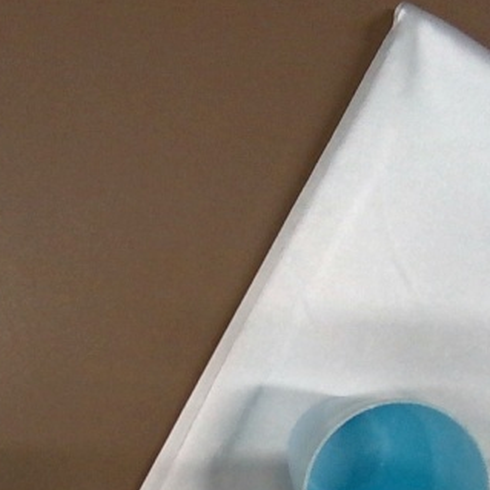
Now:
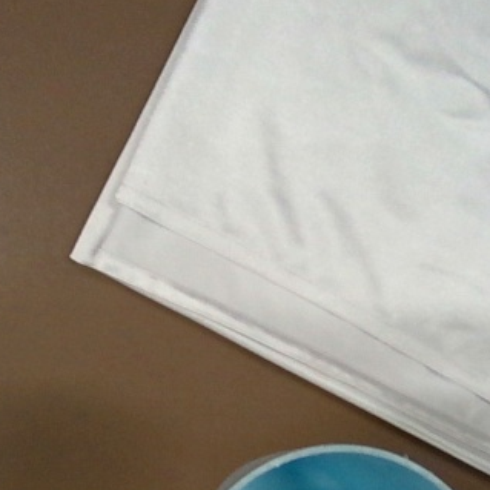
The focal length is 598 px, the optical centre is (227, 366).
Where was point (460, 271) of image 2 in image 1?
out of view
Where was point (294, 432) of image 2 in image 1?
out of view
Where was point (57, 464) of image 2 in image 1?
out of view
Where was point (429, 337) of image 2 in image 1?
out of view
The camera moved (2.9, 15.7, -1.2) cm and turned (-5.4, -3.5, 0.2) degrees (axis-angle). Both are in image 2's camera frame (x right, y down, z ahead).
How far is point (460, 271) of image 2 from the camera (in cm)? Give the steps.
Match in image 1: out of view, so can't triangulate
Depth ≈ 34.5 cm
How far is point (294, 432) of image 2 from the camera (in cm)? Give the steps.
Match in image 1: out of view, so can't triangulate
Depth ≈ 36.0 cm
